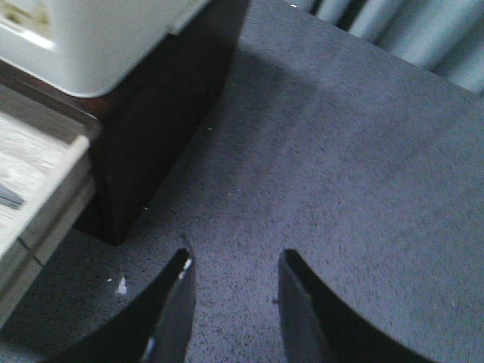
gripper has to go right for the scissors? Return JSON. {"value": false}
By how much should the gripper move forward to bring its tips level with the scissors in cm? Return JSON. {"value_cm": 13.1}
